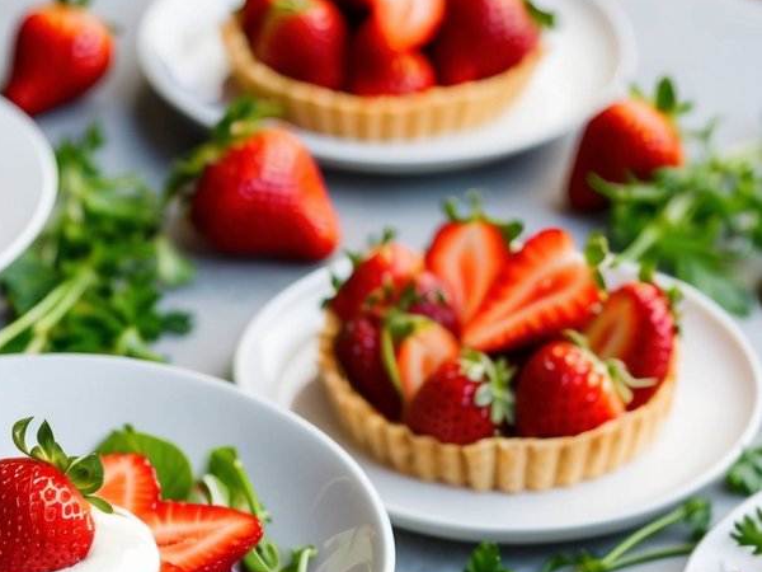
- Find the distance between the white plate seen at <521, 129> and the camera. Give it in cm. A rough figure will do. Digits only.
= 96
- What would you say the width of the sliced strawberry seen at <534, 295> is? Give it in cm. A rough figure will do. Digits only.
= 3
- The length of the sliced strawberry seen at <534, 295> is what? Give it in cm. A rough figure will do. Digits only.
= 4
